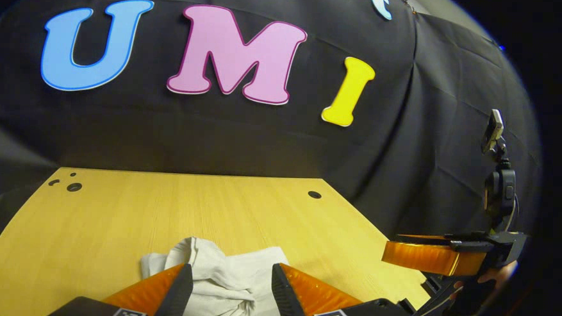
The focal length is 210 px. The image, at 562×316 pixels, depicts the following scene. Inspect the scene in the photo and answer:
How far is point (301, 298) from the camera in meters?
0.090

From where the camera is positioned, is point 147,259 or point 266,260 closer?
point 147,259

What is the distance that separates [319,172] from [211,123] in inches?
20.48

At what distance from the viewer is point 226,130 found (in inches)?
23.42

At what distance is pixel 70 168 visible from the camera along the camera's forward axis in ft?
1.444

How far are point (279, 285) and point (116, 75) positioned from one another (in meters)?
0.575

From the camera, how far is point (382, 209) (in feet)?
2.625

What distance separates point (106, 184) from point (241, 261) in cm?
49.7

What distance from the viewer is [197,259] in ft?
0.686

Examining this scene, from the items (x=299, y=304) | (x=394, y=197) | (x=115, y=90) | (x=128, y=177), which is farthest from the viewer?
(x=394, y=197)

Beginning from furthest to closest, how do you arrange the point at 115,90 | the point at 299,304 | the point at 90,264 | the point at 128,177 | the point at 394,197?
1. the point at 394,197
2. the point at 128,177
3. the point at 115,90
4. the point at 90,264
5. the point at 299,304

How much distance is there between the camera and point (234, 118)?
1.901ft

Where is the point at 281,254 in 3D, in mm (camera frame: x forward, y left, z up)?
(407, -10, -240)

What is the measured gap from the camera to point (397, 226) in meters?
0.758

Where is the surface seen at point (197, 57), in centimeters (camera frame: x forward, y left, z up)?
(41.7, 18.5, 28.6)

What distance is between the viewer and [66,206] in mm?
301

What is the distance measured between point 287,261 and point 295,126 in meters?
0.468

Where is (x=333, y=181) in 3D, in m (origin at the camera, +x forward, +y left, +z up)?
(0.936, -0.250, -0.120)

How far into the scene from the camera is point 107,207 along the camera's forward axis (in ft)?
1.238

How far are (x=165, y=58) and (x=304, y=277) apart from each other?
542 millimetres

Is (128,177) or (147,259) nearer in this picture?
(147,259)

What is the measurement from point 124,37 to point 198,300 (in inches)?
24.71
